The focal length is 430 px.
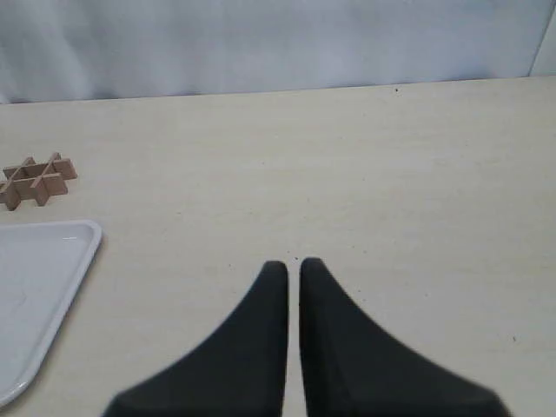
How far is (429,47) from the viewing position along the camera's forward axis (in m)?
0.633

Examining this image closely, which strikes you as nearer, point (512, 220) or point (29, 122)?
point (512, 220)

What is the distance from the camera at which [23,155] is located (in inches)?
22.69

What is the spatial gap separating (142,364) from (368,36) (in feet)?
1.724

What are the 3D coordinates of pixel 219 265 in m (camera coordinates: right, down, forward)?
(-0.052, 0.066, 0.383)

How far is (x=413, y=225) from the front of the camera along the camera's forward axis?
0.410 m

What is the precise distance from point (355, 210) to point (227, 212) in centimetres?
13.2

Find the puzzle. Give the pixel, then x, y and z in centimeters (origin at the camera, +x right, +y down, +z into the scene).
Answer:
[37, 180], at (-26.6, -1.2, 48.0)

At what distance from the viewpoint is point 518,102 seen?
24.27 inches

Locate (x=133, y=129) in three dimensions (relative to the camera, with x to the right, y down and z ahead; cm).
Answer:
(-20.9, -9.1, 62.5)

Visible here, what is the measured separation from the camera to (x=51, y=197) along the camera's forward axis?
1.604 feet

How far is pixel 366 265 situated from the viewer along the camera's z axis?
372mm

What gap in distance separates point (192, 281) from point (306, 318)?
289mm

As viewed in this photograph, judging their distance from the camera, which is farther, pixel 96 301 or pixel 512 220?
pixel 512 220

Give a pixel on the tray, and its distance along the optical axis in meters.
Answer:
[74,261], 0.402 meters

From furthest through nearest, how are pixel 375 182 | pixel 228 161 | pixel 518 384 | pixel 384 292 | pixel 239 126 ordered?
pixel 239 126, pixel 228 161, pixel 375 182, pixel 384 292, pixel 518 384

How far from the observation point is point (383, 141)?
1.795ft

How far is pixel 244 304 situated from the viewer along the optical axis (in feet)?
0.297

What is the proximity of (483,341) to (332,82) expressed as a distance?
1.532ft
